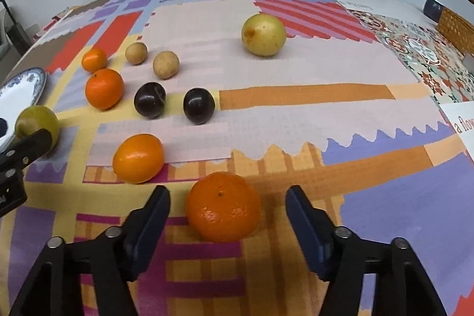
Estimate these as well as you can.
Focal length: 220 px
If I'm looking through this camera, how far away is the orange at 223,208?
That's 10.1 centimeters.

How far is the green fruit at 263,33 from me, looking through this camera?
Its depth is about 19.9 centimeters.

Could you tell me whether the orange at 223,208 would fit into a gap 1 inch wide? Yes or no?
No.

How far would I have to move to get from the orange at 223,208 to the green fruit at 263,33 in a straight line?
roughly 16.9 centimeters

